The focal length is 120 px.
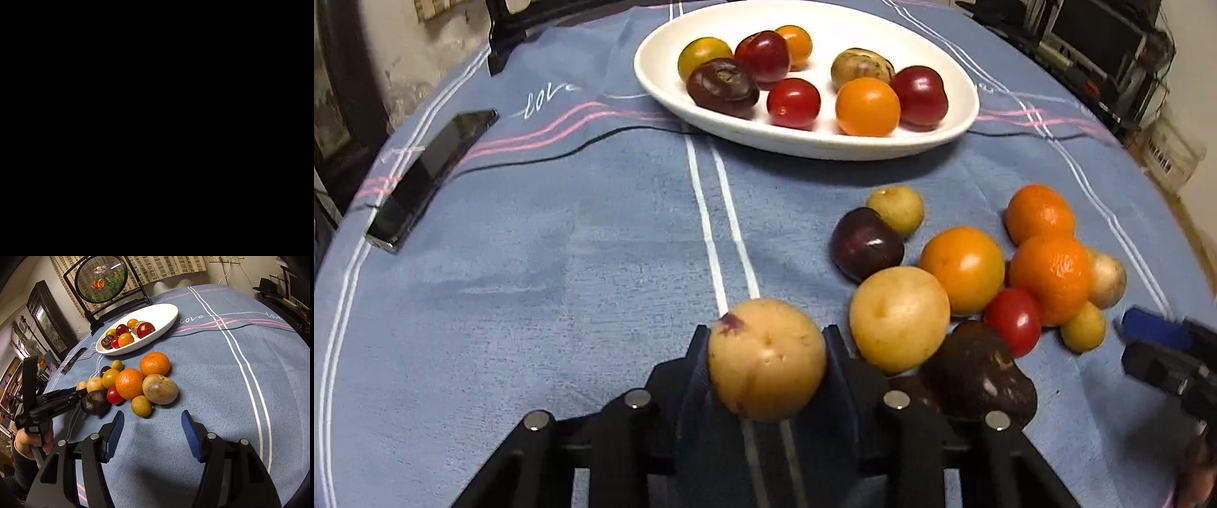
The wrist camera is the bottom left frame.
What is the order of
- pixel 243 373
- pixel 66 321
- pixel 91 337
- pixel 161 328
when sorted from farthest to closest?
pixel 66 321 > pixel 91 337 > pixel 161 328 > pixel 243 373

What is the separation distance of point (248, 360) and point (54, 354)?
2.363 m

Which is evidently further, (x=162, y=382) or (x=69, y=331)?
(x=69, y=331)

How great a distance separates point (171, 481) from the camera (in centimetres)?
8.8

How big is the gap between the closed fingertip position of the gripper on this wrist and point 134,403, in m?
0.031

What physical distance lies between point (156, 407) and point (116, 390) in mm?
60

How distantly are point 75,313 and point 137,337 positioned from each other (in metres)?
1.533

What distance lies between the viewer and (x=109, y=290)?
1.429 ft

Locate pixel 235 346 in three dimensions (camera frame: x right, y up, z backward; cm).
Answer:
(13.8, 6.2, -15.8)

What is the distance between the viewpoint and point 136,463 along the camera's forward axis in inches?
4.45

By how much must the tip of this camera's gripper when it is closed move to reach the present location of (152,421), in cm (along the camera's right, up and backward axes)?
(-0.3, -1.2, -1.3)

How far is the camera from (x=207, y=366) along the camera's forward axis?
0.524ft

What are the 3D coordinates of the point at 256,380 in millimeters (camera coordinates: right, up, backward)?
(133, 3, -112)

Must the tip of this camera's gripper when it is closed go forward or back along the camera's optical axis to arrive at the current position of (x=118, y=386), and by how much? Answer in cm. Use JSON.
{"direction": "forward", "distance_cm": 2.7}

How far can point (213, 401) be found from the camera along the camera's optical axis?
126mm

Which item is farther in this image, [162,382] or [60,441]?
[162,382]

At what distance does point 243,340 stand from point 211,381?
110mm

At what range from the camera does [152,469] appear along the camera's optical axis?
0.339 ft

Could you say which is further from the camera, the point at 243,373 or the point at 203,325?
the point at 203,325

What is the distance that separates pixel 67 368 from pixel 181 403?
484mm

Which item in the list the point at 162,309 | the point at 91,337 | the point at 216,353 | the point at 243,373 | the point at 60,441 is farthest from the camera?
the point at 91,337

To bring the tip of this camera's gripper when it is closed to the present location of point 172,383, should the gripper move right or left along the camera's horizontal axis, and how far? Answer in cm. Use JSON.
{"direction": "right", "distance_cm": 2.0}

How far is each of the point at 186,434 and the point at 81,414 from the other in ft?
0.670

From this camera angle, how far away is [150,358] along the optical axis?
0.167 meters

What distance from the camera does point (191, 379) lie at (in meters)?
0.158

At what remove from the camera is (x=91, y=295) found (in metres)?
0.443

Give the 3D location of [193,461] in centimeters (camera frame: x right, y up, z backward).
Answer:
(3.9, -7.8, -9.5)
